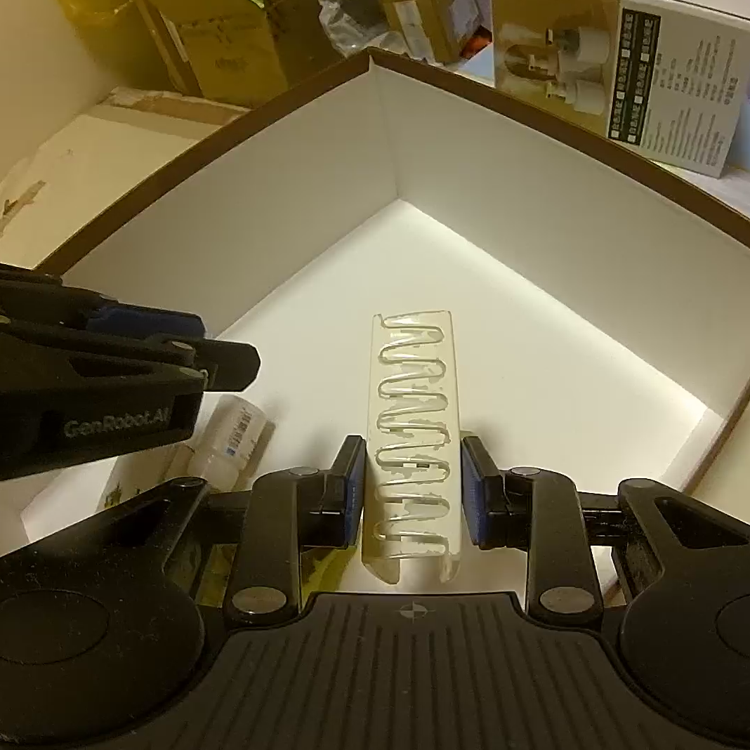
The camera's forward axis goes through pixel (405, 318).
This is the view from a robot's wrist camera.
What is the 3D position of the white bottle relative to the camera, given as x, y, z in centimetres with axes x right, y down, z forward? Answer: (-8.8, 5.5, 24.2)
